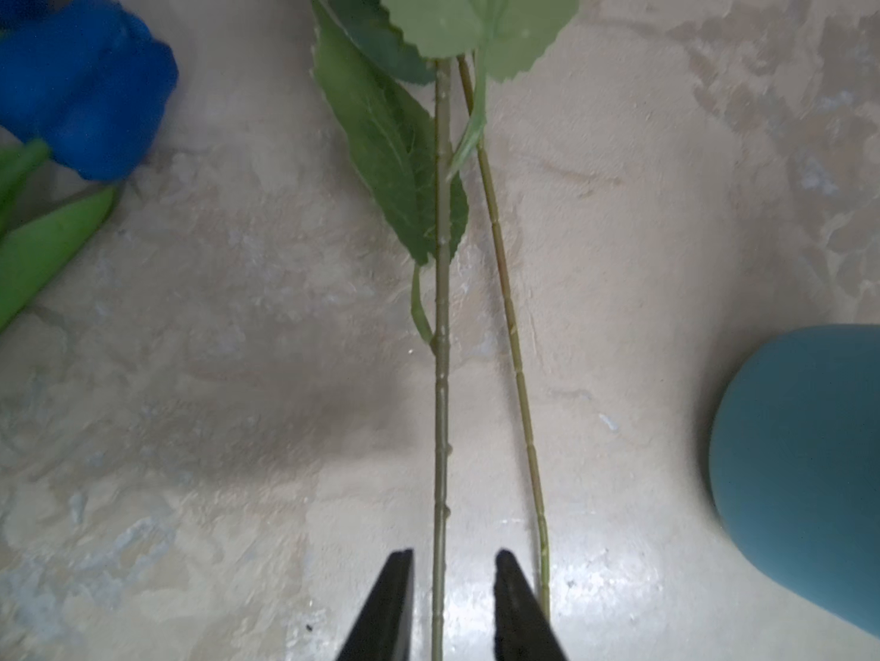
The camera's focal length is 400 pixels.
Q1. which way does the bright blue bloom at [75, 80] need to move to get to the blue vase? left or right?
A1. Right

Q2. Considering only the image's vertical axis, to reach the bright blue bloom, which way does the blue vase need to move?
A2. Up

